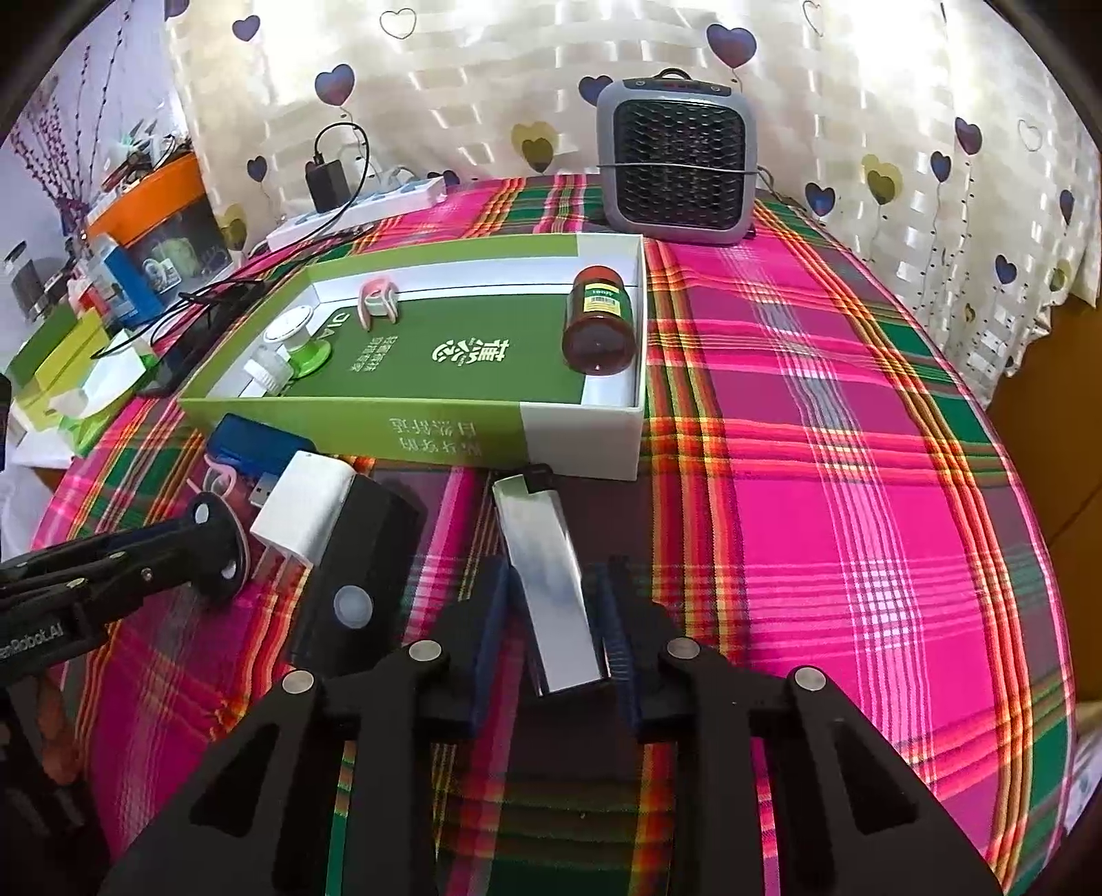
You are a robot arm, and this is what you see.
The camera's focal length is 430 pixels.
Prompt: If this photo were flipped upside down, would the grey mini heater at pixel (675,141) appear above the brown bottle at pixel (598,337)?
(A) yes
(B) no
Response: B

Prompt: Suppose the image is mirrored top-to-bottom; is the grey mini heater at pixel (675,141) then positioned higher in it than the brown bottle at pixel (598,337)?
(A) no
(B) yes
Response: A

